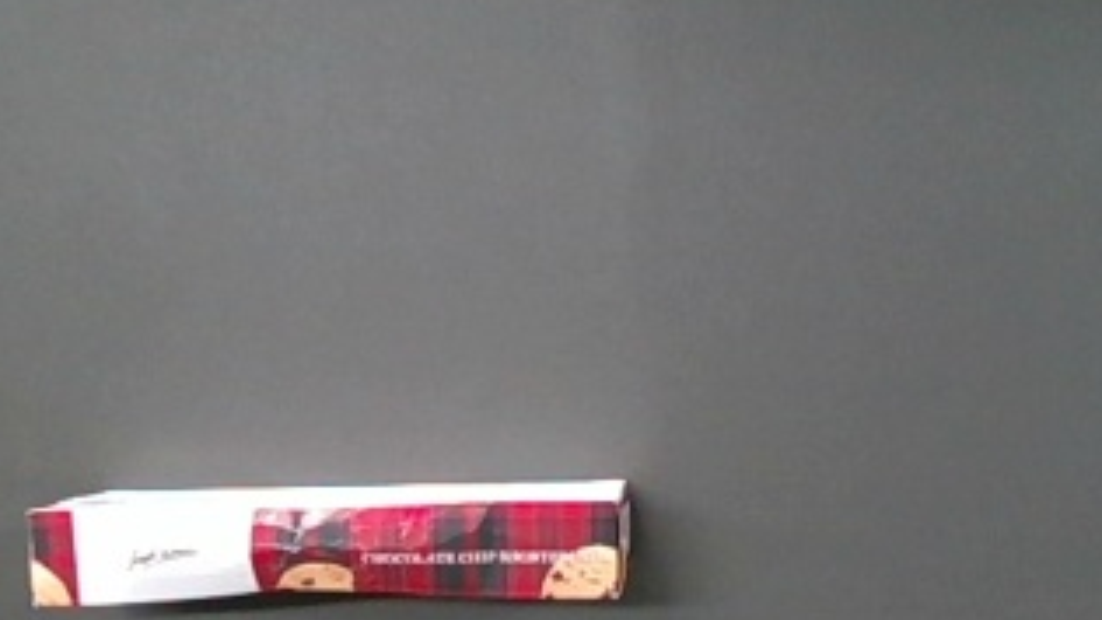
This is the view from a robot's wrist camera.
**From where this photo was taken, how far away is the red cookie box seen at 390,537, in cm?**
52.3 centimetres

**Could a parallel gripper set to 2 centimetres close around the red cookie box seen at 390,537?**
no

